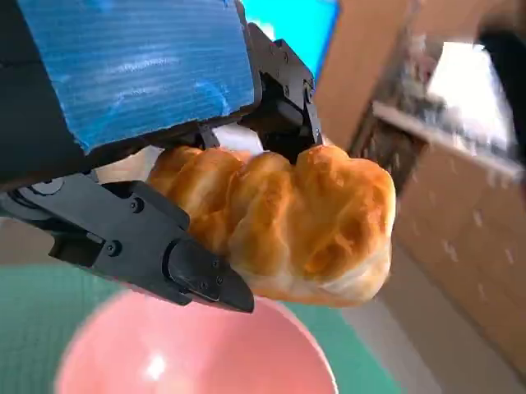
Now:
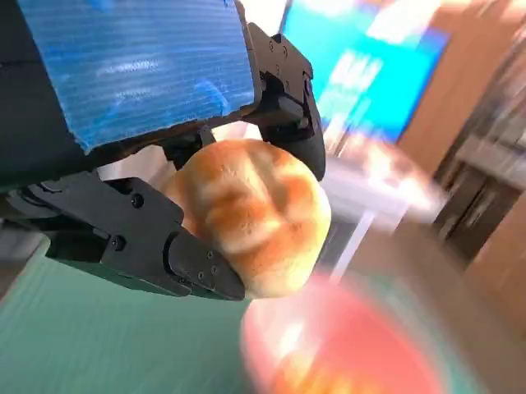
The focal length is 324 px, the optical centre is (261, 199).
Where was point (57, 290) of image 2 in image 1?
out of view
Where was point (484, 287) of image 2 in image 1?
[406, 234]
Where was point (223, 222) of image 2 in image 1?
moved
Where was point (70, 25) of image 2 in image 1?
on the gripper
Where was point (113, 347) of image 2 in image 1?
out of view
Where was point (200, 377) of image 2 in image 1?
out of view
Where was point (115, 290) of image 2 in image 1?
out of view
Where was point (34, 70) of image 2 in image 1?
on the gripper
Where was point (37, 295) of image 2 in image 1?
out of view
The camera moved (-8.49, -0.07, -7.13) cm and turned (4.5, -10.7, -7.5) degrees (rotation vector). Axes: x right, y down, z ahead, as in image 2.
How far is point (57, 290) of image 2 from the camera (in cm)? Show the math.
Match in image 1: out of view, so can't triangulate
Depth ≈ 34.7 cm
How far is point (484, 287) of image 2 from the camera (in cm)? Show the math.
Match in image 1: (406, 234)
Lens distortion: small
Corrected for the turn = (406, 234) rotated by (-4.5, 10.7, 7.5) degrees = (480, 291)
Shift in x = 480 − 484 = -4 px, too small to triangulate
Depth ≈ 219.1 cm
